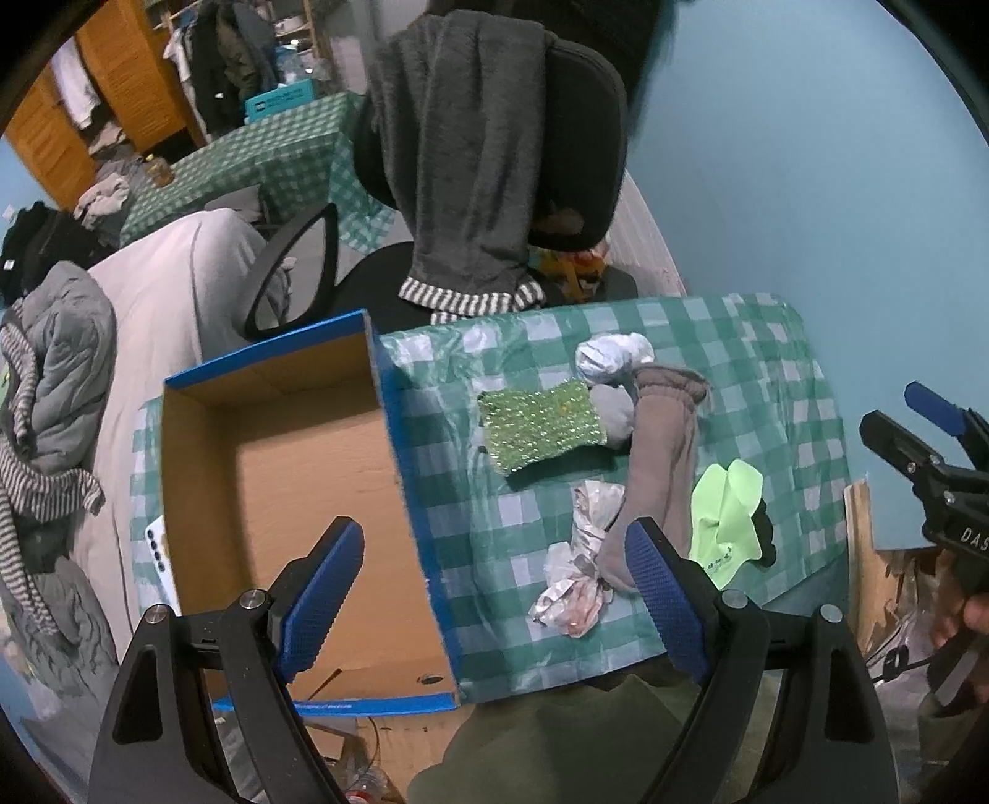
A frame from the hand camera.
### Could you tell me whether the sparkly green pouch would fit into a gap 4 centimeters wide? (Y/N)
N.

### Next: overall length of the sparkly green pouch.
I'd guess 10.3 centimeters.

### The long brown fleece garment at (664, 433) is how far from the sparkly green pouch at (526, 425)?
Estimated: 12.3 centimeters.

